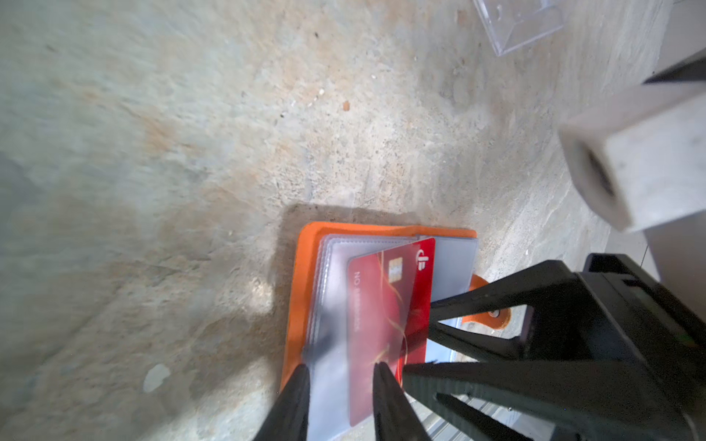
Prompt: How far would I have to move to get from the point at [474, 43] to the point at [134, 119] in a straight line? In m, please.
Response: about 0.169 meters

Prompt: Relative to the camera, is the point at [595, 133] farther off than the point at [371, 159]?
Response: no

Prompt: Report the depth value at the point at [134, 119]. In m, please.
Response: about 0.068 meters

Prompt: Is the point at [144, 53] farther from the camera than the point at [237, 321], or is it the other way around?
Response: the point at [237, 321]

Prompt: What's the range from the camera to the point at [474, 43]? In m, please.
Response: about 0.141 meters

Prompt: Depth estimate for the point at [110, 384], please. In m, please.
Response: about 0.078 meters

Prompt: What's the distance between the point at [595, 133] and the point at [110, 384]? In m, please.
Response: about 0.171 meters

